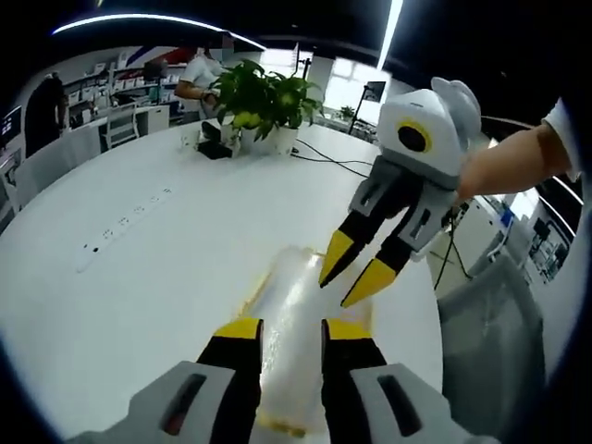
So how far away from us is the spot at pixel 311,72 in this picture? About 171.0 inches
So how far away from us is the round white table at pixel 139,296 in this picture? About 7.1 inches
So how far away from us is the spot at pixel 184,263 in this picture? About 9.5 inches
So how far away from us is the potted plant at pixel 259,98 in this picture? About 18.9 inches
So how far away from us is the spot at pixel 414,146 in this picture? About 4.4 inches
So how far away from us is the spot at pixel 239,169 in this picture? About 19.7 inches
